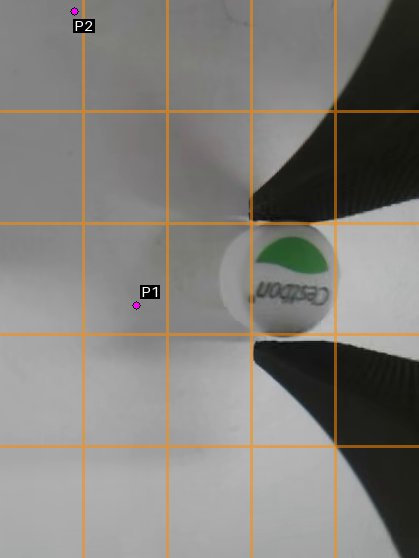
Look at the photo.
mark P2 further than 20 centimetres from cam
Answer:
no
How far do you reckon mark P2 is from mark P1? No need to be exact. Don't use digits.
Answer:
seven centimetres
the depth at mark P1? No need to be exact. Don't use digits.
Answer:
twelve centimetres
